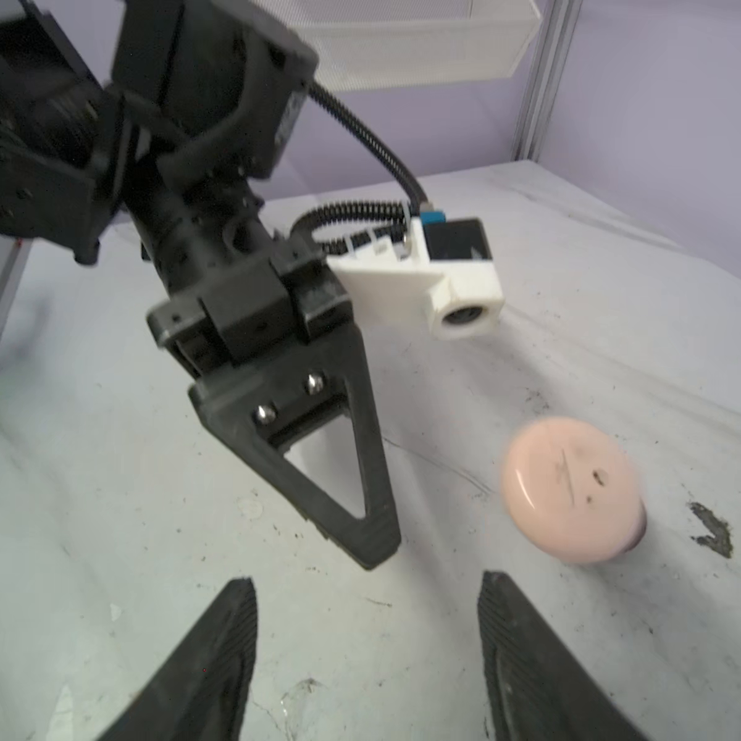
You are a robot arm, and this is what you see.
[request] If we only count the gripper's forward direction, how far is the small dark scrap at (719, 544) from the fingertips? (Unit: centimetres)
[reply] 11.3 centimeters.
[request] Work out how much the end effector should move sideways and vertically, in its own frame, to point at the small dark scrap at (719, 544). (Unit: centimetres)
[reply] Right: 20.8 centimeters, down: 11.1 centimeters.
